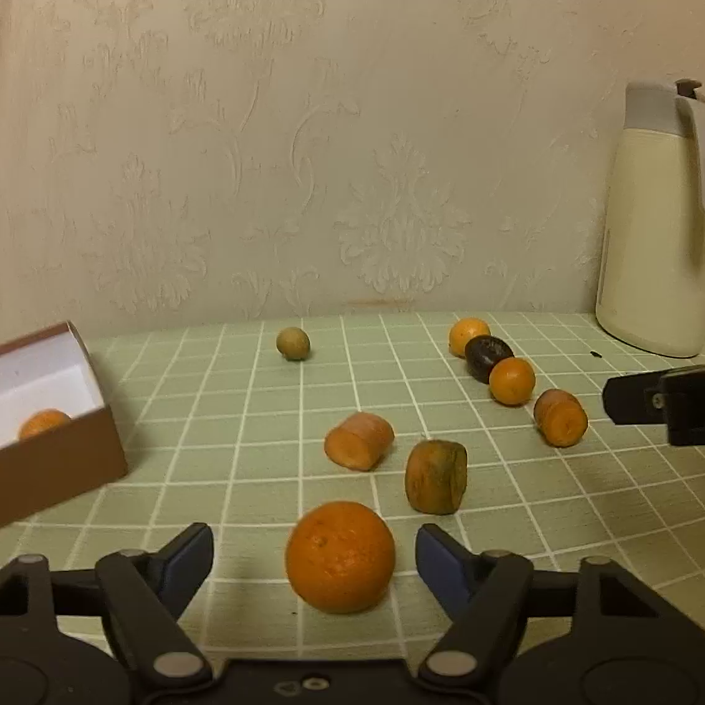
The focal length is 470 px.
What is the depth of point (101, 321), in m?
0.47
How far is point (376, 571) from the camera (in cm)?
16.0
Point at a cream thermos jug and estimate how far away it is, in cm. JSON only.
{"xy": [661, 223], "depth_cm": 30.0}
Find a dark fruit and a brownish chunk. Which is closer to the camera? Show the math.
Dark fruit: pixel (487, 358), depth ~ 31.2 cm
Brownish chunk: pixel (436, 477), depth ~ 20.5 cm
Comparison: 20.5 < 31.2
Closer to the camera: brownish chunk
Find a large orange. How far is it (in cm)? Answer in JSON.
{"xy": [341, 556], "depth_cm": 15.9}
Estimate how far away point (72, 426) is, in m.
0.22
